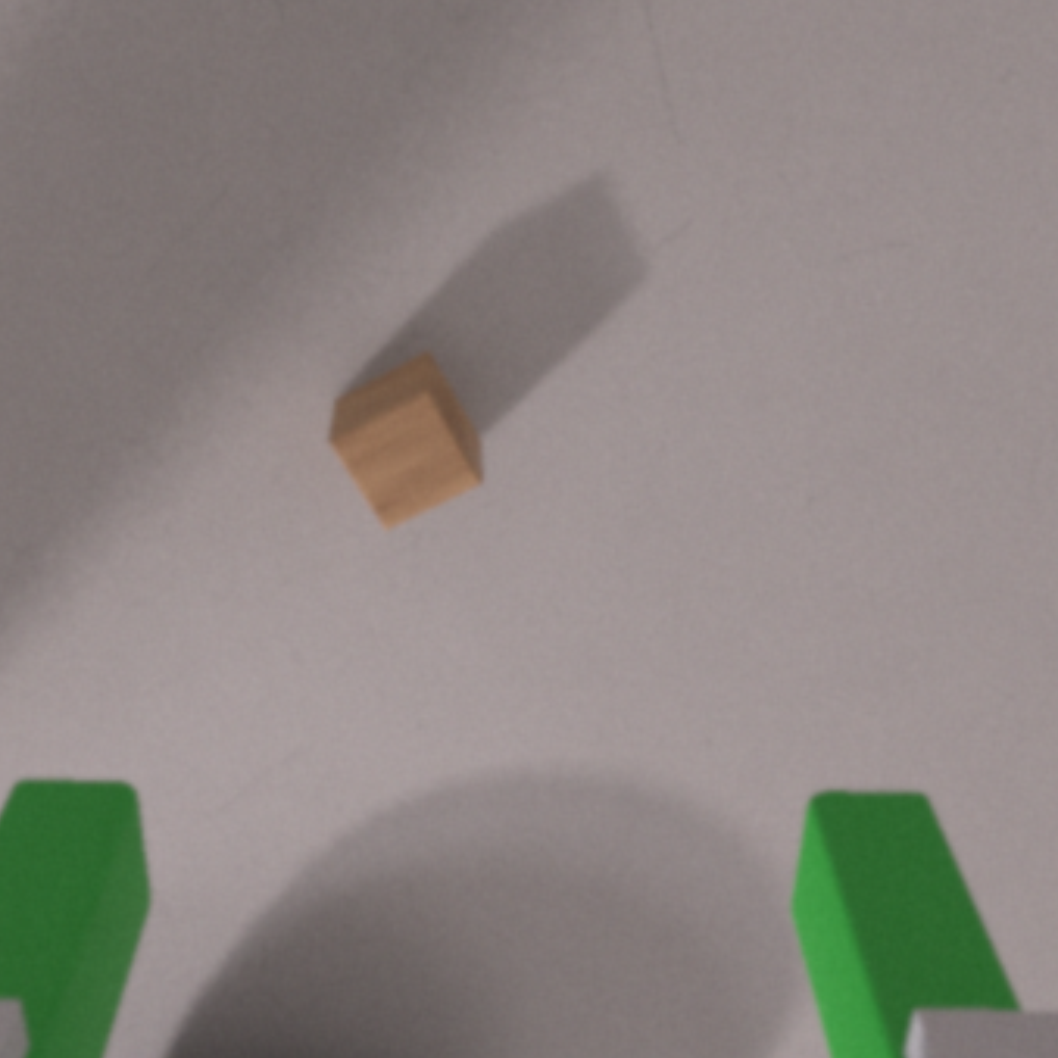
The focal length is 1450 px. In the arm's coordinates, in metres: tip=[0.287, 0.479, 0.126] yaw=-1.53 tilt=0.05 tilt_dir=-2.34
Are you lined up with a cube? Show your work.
Cube: pixel (407, 441)
Where the gripper would land: (454, 231)
Offset right in the picture ≈ -0.011 m
Offset up in the picture ≈ -0.040 m
Picture right, in the arm's axes = (cos(yaw), sin(yaw)) = (cos(-1.53), sin(-1.53)) = (0.041, -0.999)
Picture up, in the arm's axes = (-sin(yaw), cos(yaw)) = (0.999, 0.041)
Move = offset right · picture right + offset up · picture up = -0.011 · (0.041, -0.999) + (-0.040) · (0.999, 0.041) = (-0.040, 0.009) m
Goal = tip + move = (0.287, 0.479) + (-0.040, 0.009) = (0.247, 0.488) m
Distance to move = √((-0.040)² + 0.009²) = 0.041 m
Lined up (within 0.02 m)? 0.041 ≥ 0.02, so no
